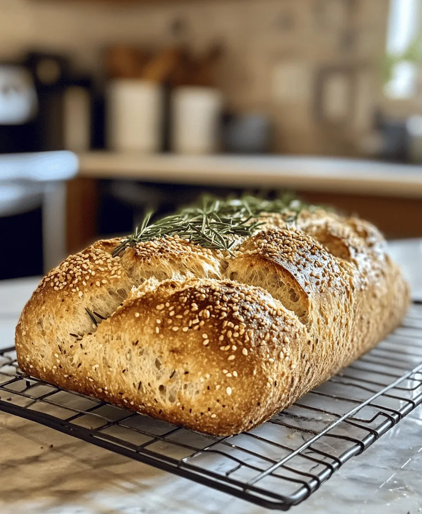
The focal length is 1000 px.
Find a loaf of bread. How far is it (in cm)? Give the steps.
Location: (213, 318)
Opposite edges: (16, 346), (405, 287)
Size in the image = √((405 − 16)² + (346 − 287)²) = 393 px
Real size ≈ 22.0 cm
Depth = focal length × real size / size in the image = 1000 × 22.0 / 393 = 56.0 cm
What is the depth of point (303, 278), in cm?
57.0
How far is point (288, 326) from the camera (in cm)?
55.0
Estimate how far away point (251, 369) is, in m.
0.53
